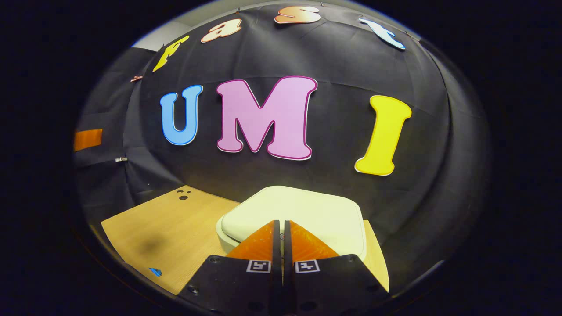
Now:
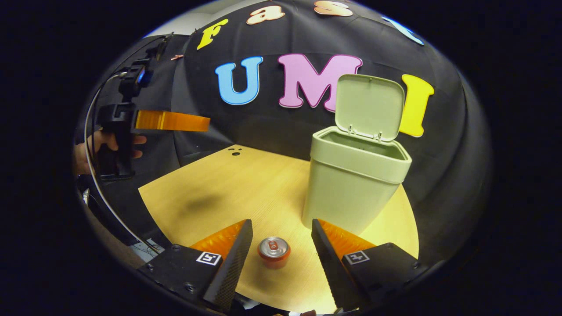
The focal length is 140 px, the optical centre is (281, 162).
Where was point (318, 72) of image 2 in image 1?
[260, 104]
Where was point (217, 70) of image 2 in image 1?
[161, 100]
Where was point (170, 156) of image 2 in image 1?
[124, 191]
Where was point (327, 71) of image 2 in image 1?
[271, 102]
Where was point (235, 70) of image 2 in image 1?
[176, 102]
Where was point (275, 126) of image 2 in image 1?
[217, 171]
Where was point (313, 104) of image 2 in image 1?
[254, 148]
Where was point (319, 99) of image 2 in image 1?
[261, 142]
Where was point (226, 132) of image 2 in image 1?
[174, 172]
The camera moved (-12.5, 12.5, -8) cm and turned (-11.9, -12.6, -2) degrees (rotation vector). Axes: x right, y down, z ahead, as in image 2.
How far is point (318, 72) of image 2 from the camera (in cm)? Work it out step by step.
Match in image 1: (260, 104)
Lens distortion: too large to triangulate
Depth by eye ≈ 44.5 cm
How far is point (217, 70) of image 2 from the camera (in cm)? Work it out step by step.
Match in image 1: (161, 100)
Lens distortion: too large to triangulate
Depth by eye ≈ 56.8 cm
